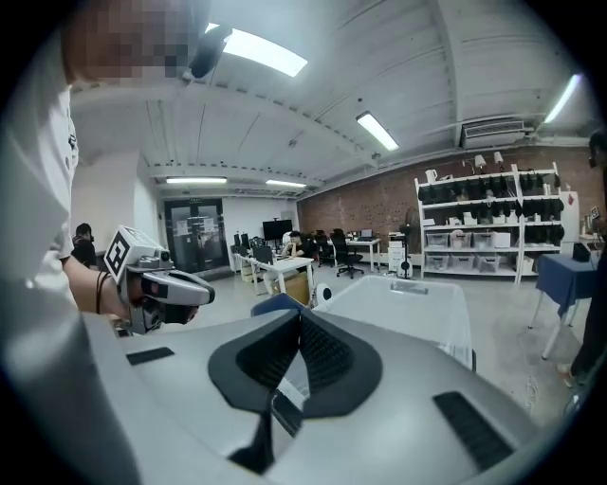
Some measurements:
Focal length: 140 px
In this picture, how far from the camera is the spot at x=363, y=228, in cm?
394.5
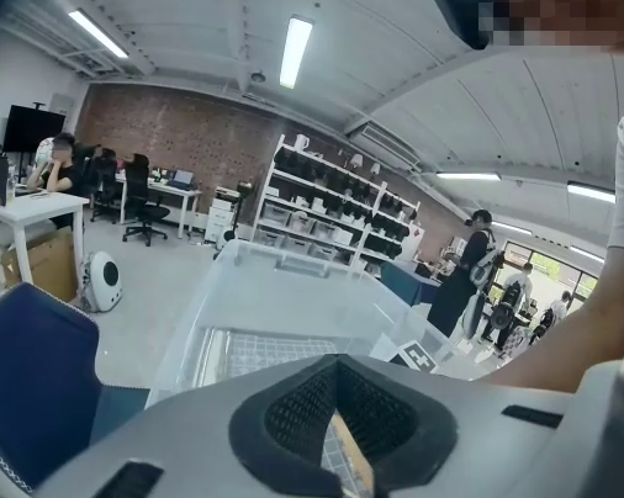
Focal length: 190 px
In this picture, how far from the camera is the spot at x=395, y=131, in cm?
276.6
